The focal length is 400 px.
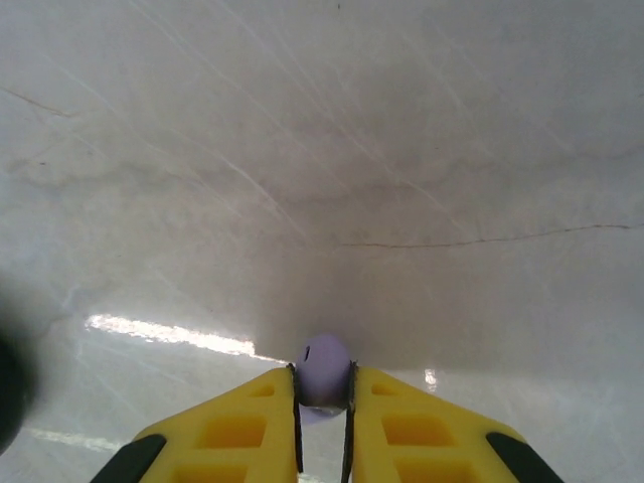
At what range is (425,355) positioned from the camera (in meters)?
0.10

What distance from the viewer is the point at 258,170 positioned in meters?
0.09

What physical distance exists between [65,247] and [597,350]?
0.441ft

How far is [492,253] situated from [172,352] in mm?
85

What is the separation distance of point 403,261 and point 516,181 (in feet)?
0.10

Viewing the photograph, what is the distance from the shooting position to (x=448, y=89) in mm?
81

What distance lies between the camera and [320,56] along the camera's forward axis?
0.08 m

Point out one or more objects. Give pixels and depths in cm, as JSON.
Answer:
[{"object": "bench", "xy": [332, 151], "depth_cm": 8.7}, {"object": "lilac earbud", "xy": [324, 368], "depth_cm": 9.0}]

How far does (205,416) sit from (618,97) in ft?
0.33

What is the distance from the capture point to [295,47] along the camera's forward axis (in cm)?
8.2

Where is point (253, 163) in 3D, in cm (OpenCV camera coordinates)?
(-1.4, -1.8, 8.9)

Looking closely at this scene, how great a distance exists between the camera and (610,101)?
0.261 feet

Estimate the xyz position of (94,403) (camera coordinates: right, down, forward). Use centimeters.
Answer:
(-6.4, 4.6, 11.3)

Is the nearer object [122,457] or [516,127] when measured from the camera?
[122,457]

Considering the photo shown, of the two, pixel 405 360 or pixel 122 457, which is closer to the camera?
pixel 122 457

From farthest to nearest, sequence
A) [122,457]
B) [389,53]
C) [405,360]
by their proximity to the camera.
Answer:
[405,360], [389,53], [122,457]

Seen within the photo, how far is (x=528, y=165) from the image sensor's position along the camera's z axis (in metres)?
0.08

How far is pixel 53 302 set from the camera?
10.4 centimetres
